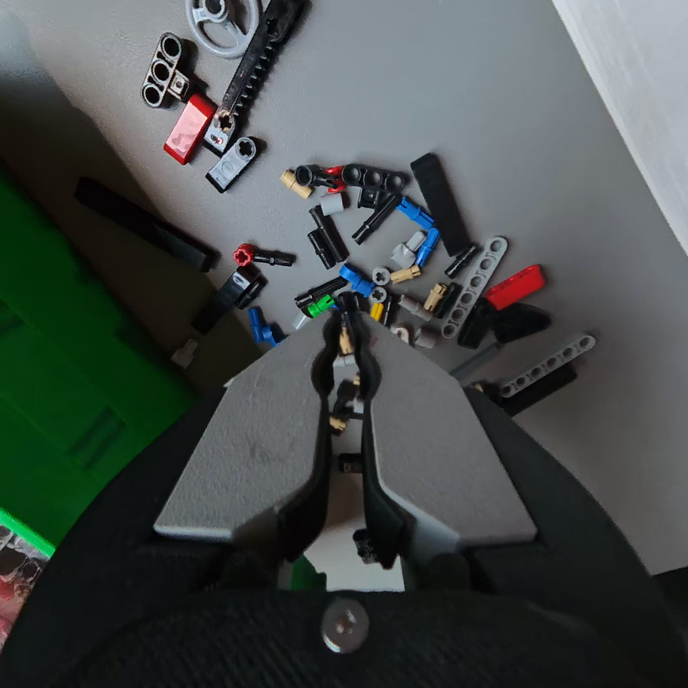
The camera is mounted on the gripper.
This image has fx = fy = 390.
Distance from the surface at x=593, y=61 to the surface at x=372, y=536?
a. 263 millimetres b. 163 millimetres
b.
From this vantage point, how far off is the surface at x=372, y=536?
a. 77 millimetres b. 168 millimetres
a.
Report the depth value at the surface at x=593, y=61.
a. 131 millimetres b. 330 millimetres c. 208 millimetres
a.
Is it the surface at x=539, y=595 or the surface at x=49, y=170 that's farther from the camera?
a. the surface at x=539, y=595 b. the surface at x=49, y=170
b.
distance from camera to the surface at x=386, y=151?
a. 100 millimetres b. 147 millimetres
b.
